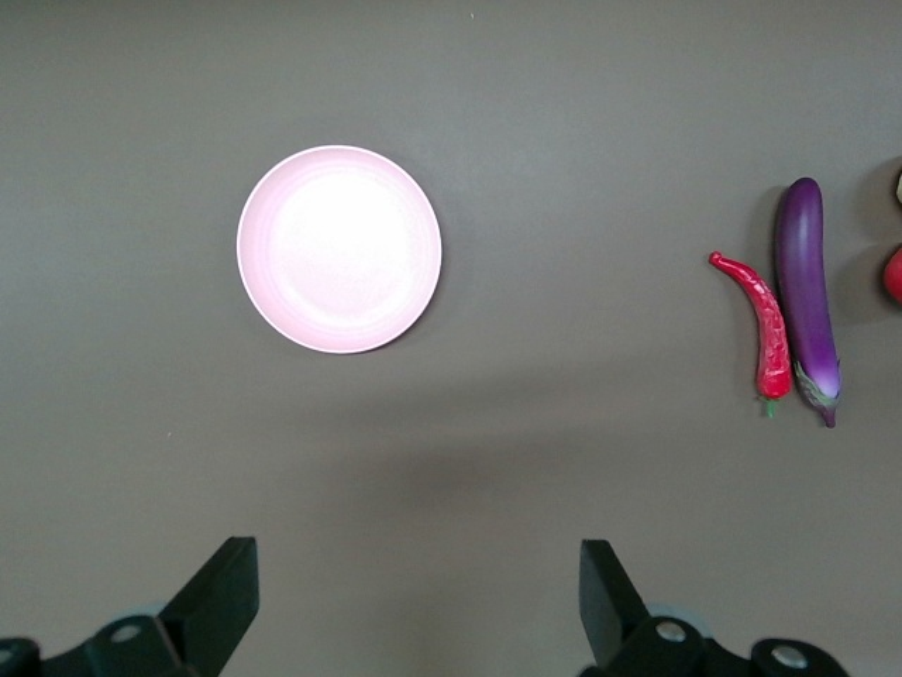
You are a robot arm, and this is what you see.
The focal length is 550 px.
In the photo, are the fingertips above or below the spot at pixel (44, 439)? In the photo, the fingertips are below the spot at pixel (44, 439).
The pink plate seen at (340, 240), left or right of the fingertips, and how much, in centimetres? I'd say 10.4 centimetres to the left.
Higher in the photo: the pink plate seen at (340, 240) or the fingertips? In the photo, the pink plate seen at (340, 240) appears higher than the fingertips.
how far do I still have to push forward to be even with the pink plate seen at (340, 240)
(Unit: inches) 15.4 inches.
